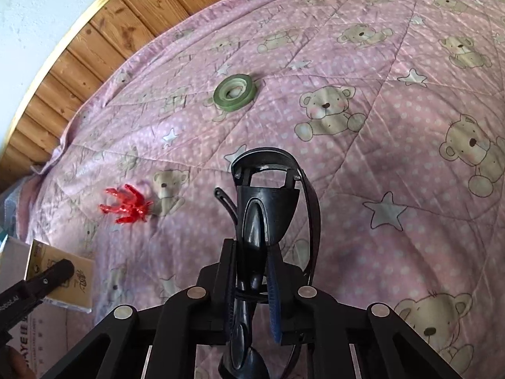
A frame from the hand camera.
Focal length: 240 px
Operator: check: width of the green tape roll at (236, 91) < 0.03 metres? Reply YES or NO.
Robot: NO
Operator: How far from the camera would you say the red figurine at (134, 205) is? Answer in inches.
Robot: Estimated at 9.5 inches.
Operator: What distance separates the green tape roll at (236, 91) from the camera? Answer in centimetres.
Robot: Estimated at 25.7 centimetres.
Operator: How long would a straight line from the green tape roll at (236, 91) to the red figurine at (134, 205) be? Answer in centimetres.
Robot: Approximately 16.9 centimetres.
